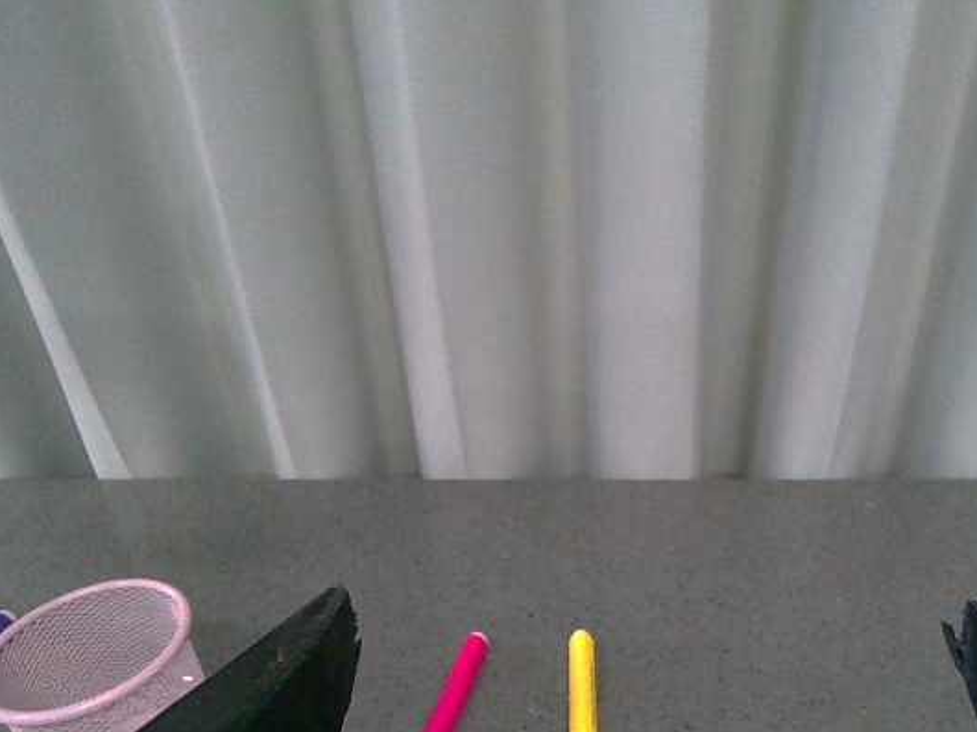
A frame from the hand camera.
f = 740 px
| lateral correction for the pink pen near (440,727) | Left. |
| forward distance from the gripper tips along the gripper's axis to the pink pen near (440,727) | 7.7 in. |
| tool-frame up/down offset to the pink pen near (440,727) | 10.4 in down. |
